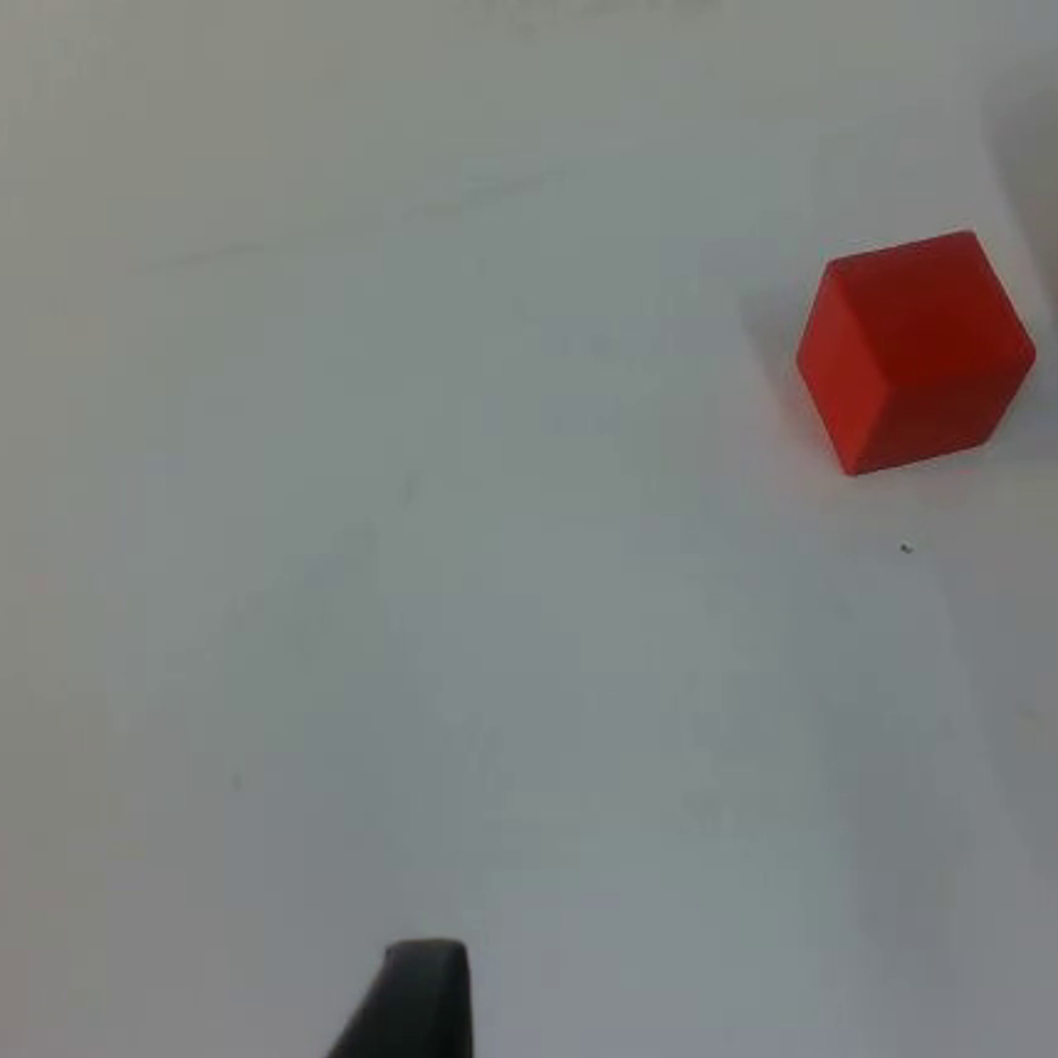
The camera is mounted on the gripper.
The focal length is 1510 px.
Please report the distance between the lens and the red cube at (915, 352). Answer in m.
0.437 m, roughly.

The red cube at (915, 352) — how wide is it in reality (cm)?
Just about 6.8 cm.

